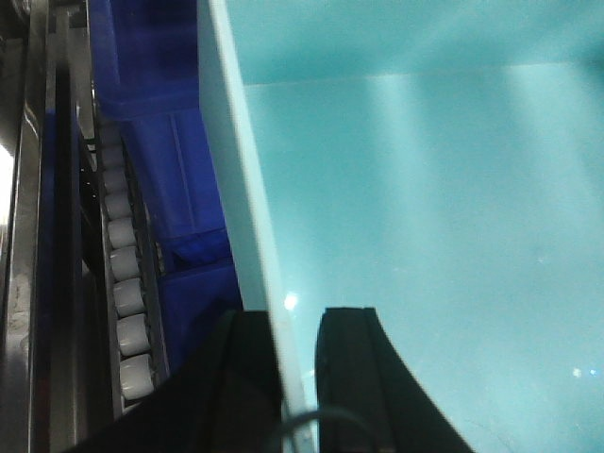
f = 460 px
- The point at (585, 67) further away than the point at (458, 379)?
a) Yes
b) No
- a)
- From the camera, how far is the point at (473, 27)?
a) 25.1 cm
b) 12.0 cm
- a)
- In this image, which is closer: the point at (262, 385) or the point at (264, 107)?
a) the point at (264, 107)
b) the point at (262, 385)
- b)
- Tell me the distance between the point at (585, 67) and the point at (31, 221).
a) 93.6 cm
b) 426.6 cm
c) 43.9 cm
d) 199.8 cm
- c)
